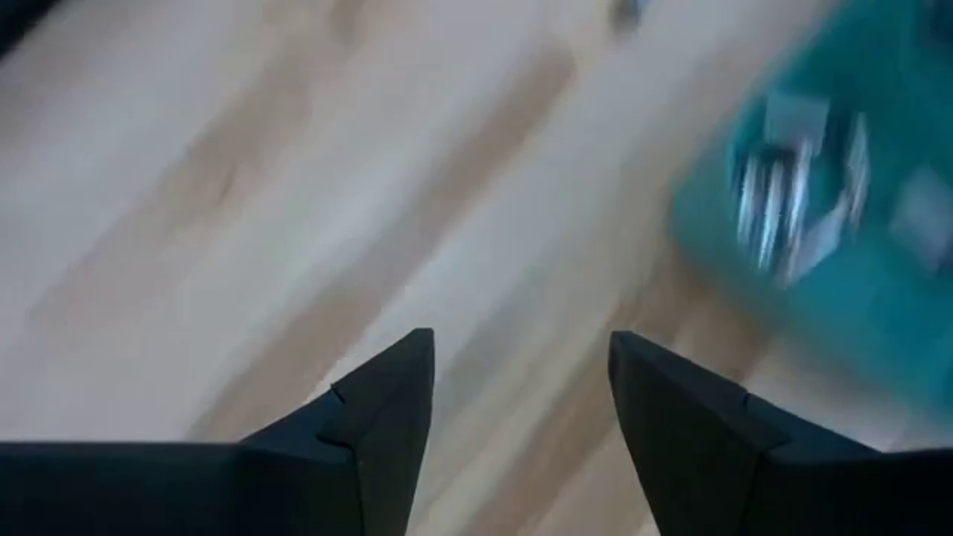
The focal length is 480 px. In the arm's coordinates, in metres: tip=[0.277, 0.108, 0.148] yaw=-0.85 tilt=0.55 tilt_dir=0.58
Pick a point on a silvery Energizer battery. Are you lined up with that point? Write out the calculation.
Silvery Energizer battery: pixel (920, 224)
Where the gripper would land: (478, 365)
Offset right in the image ~ 0.240 m
Offset up in the image ~ 0.074 m
Image right, in the arm's axes = (cos(yaw), sin(yaw)) = (cos(-0.85), sin(-0.85)) = (0.660, -0.751)
Image up, in the arm's axes = (-sin(yaw), cos(yaw)) = (0.751, 0.660)
Move = offset right * image right + offset up * image up = 0.240 * (0.660, -0.751) + 0.074 * (0.751, 0.660) = (0.214, -0.131) m
Goal = tip + move = (0.277, 0.108) + (0.214, -0.131) = (0.491, -0.023) m
Distance to move = sqrt(0.214**2 + (-0.131)**2) = 0.251 m
Lined up (within 0.02 m)? 0.251 >= 0.02, so no
